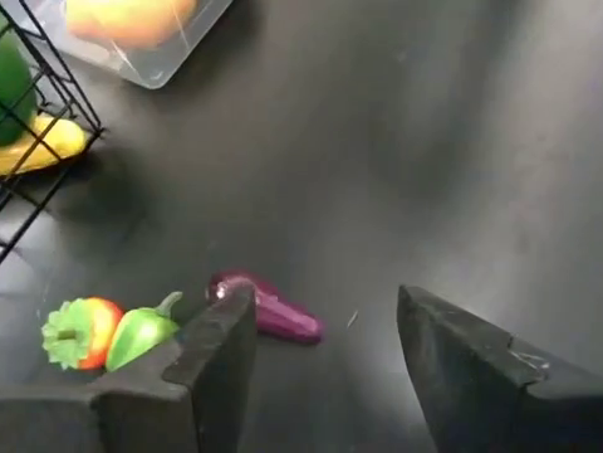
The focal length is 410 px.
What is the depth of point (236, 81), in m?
0.260
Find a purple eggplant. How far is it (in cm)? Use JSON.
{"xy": [268, 312], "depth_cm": 18.8}
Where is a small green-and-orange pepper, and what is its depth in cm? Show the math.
Position in the image: (107, 334)
Endpoints: (64, 369), (90, 297)
Size in the image = √((90 - 64)² + (369 - 297)²) = 77 px
Actual size ≈ 3.3 cm
Distance from the camera = focal length · actual size / size in the image = 410 · 3.3 / 77 = 17.6 cm
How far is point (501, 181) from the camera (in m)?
0.213
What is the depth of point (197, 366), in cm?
6.3
